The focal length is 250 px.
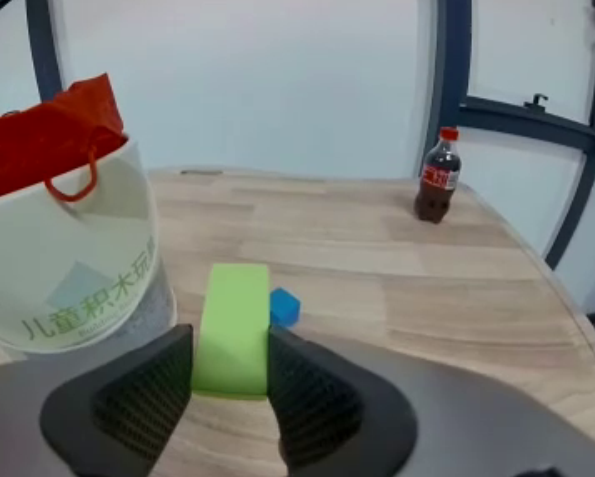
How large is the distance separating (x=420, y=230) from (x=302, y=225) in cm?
20.0

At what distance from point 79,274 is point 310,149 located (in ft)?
3.00

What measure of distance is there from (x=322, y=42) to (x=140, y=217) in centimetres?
87.3

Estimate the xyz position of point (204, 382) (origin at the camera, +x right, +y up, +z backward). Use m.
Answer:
(-0.038, -0.065, -0.101)

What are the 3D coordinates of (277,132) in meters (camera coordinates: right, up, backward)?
(-0.063, 0.394, -0.893)

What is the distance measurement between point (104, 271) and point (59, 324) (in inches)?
1.74

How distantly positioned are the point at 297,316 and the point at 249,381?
0.15m

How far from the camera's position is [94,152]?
98mm

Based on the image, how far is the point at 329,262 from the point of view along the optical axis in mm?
350

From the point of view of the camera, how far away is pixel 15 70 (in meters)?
0.63

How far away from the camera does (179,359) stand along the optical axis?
91 mm

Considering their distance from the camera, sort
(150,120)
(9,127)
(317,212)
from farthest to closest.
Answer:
(150,120) → (317,212) → (9,127)

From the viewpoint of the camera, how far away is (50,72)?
2.108 ft

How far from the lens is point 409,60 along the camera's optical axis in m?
0.74

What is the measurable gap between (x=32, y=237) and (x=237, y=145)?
0.93 m

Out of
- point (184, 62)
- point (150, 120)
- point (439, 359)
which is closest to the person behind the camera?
point (439, 359)

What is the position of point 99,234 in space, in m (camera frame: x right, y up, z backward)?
(-0.108, -0.001, -0.112)

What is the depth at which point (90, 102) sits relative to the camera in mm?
93

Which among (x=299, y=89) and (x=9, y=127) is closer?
(x=9, y=127)

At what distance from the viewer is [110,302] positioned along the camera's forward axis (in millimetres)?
131

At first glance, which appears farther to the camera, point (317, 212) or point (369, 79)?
point (369, 79)

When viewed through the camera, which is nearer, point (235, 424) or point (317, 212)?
point (235, 424)

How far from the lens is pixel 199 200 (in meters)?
0.47
